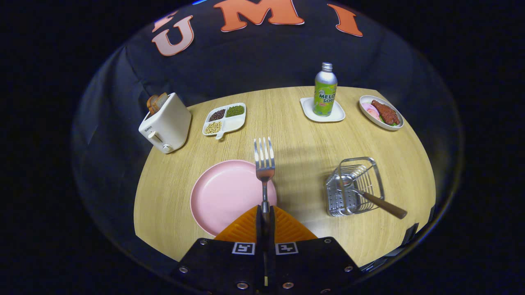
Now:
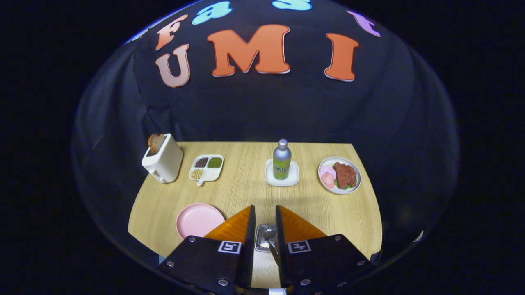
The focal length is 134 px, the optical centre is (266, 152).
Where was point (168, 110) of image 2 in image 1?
[167, 81]
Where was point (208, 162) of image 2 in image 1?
[226, 113]
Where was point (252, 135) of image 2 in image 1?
[270, 85]
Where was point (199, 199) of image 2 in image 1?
[222, 158]
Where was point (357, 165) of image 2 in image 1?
[392, 106]
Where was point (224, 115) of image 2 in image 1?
[235, 68]
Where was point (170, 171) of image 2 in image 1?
[177, 132]
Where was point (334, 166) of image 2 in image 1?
[372, 103]
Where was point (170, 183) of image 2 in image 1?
[178, 150]
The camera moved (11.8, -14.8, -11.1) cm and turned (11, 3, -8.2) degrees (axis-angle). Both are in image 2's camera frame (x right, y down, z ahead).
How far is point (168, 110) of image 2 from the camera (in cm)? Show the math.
In image 1: (167, 81)
Lens distortion: too large to triangulate
Depth ≈ 74.8 cm
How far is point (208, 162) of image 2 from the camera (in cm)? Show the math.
In image 1: (226, 113)
Lens distortion: too large to triangulate
Depth ≈ 58.3 cm
